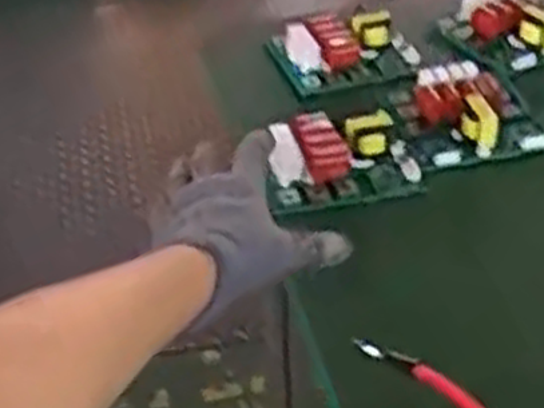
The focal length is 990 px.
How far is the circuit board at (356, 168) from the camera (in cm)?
78.0
